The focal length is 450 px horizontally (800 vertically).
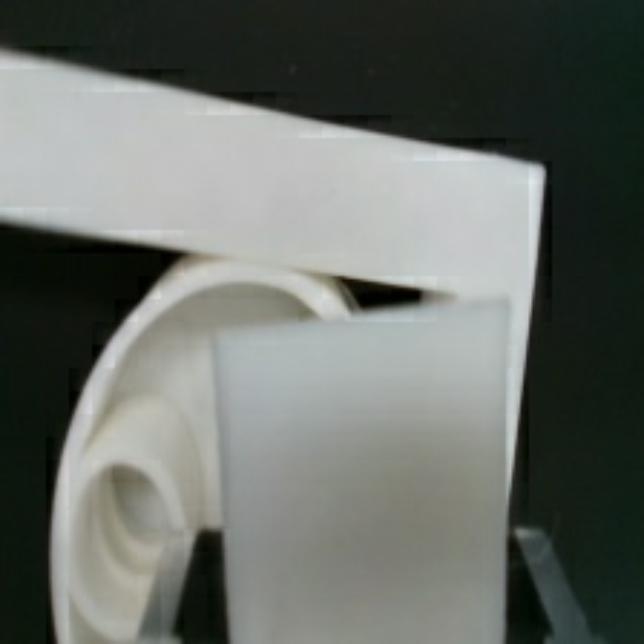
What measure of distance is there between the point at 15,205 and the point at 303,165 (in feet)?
0.215

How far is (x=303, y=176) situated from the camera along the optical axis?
0.356 ft

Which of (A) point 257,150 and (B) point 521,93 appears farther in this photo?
(B) point 521,93

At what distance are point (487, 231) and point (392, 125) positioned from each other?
0.037 m

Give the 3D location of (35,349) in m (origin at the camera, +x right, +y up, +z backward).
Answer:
(-0.088, -0.006, -0.137)

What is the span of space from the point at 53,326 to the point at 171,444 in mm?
42

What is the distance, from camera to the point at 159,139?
104mm

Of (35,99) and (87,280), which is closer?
(35,99)

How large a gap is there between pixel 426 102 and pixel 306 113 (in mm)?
37

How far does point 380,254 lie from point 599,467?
0.342 feet

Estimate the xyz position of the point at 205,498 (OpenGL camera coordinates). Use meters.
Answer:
(-0.037, -0.031, -0.138)

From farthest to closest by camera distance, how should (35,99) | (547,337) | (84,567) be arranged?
(547,337)
(84,567)
(35,99)

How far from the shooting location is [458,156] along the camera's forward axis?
4.42 inches

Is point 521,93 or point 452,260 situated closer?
point 452,260

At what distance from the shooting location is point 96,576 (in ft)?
0.421

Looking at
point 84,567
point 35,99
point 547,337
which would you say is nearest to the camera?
point 35,99

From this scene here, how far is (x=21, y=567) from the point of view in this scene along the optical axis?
5.79 inches

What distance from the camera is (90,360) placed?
0.139 metres

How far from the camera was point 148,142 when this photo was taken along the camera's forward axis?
104 mm

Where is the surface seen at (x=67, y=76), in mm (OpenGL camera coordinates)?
(-57, 30, -100)

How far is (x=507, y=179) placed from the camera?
0.114 meters

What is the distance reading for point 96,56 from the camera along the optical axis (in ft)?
0.418

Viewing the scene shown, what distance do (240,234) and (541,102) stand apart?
97mm
